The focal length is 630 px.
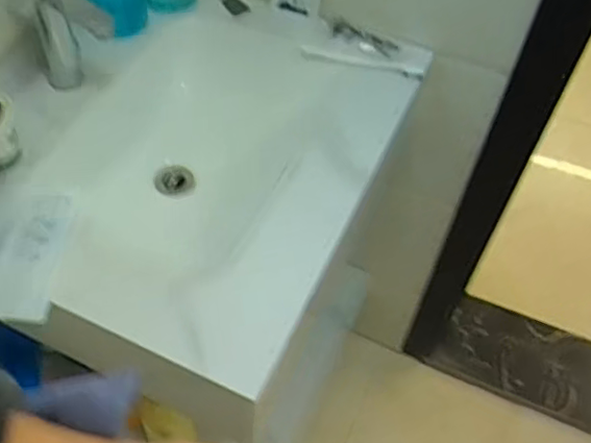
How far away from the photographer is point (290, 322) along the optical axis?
652 millimetres

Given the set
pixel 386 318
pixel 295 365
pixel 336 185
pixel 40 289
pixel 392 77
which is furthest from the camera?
pixel 386 318

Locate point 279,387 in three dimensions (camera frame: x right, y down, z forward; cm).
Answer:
(-2.9, 30.0, 114.6)

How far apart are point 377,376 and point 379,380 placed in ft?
0.035

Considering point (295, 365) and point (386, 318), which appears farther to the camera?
point (386, 318)

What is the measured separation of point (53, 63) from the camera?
0.838 metres

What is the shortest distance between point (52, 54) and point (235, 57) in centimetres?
27.8

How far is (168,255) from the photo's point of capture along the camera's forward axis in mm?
908

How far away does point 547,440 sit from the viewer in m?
1.501

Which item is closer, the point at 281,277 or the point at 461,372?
the point at 281,277

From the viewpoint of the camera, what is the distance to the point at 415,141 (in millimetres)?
1105

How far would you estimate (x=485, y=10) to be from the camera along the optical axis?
3.003 feet

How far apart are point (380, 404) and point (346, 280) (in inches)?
14.63

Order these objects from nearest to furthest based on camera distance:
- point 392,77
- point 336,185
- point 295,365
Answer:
point 336,185
point 392,77
point 295,365

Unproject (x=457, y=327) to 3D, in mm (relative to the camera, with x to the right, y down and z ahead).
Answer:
(420, 278, 1691)

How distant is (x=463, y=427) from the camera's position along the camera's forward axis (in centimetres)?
151.4

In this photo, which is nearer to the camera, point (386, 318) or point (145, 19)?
point (145, 19)

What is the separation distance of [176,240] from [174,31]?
327 millimetres

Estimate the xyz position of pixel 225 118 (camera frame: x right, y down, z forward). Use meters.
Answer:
(-0.107, -0.158, 0.965)

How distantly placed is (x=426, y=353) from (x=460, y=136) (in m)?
0.693

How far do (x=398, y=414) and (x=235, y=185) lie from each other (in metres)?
0.832

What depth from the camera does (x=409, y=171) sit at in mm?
1148

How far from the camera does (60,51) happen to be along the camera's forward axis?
83.6cm
